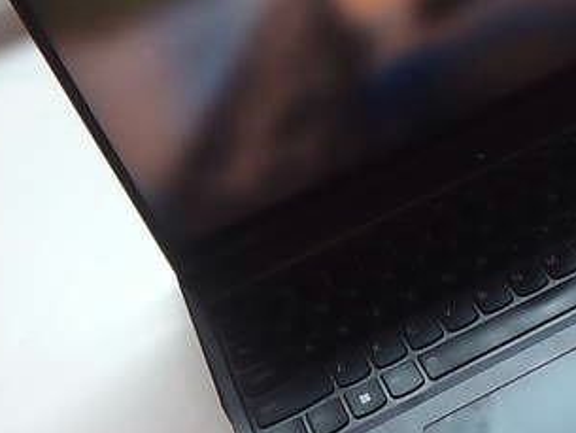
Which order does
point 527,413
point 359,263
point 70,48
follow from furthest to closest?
1. point 359,263
2. point 70,48
3. point 527,413

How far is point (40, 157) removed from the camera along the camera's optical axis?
0.633 meters

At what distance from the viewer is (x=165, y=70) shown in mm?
409

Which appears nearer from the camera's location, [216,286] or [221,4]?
[221,4]

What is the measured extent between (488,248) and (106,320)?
220 mm

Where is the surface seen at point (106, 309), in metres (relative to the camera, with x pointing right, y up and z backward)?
(-0.101, -0.053, -0.506)

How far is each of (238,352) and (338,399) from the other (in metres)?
0.065

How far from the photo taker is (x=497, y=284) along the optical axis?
40.1 centimetres

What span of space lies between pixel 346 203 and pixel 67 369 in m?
0.175

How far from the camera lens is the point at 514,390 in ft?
1.180

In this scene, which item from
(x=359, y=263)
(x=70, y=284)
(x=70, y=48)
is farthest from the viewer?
(x=70, y=284)

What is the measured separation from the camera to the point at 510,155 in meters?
0.460

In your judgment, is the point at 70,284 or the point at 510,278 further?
the point at 70,284

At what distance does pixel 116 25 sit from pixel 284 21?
0.246ft

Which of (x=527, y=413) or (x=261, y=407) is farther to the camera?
(x=261, y=407)

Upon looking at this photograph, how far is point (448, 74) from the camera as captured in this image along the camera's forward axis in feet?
1.481

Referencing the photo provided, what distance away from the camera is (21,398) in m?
0.478

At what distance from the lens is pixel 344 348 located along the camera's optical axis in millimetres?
406

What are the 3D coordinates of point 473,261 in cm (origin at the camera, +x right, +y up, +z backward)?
(9.1, -2.2, -41.7)

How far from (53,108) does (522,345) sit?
0.430 meters

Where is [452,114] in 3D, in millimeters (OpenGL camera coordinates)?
(90, 56, -466)

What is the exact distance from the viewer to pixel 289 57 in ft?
1.386

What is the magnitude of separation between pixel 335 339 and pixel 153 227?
0.113 meters
